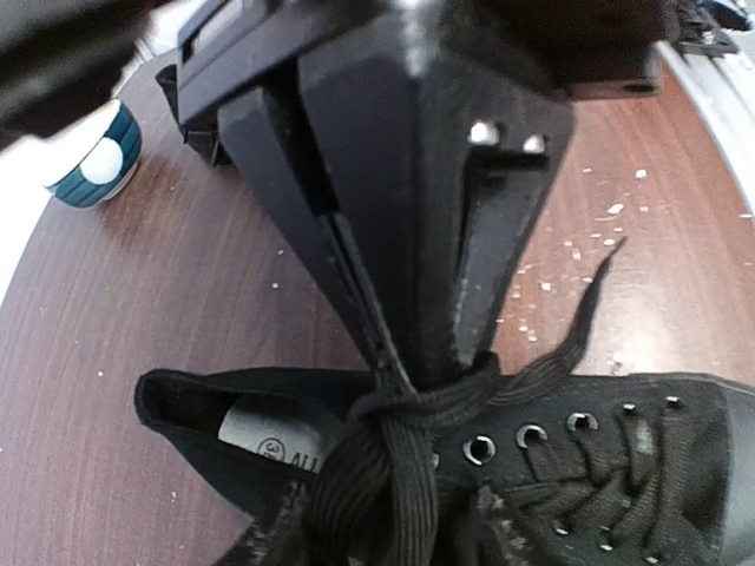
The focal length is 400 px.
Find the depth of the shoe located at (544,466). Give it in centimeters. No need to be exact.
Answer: About 10 cm.
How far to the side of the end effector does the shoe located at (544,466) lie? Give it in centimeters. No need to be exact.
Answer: It's 4 cm to the right.
